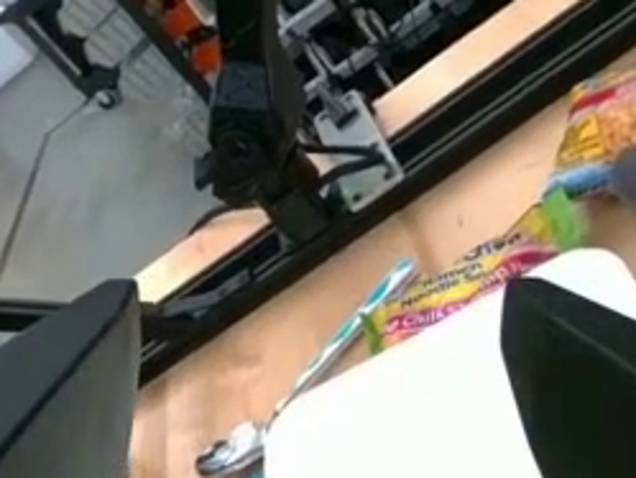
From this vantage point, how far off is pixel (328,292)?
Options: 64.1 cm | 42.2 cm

64.1 cm

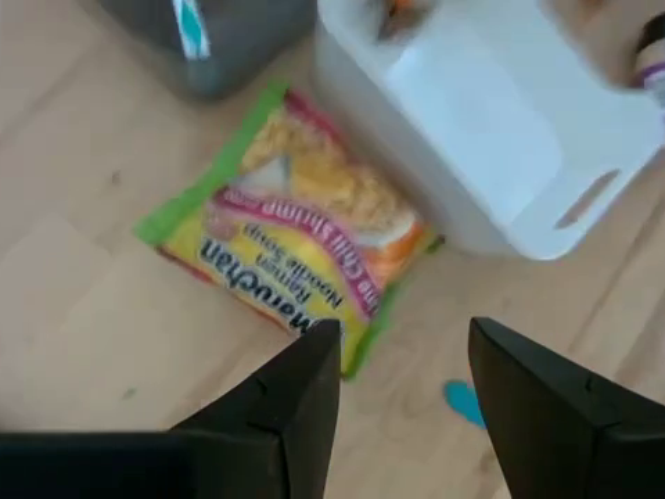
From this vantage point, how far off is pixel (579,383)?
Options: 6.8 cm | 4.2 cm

6.8 cm

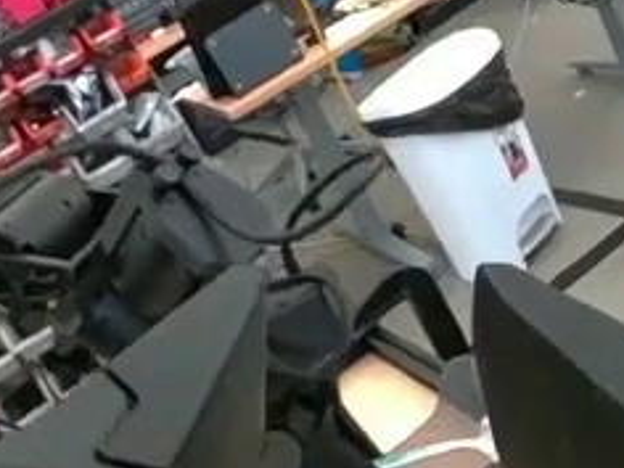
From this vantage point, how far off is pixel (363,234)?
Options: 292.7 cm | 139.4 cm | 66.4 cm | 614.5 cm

292.7 cm

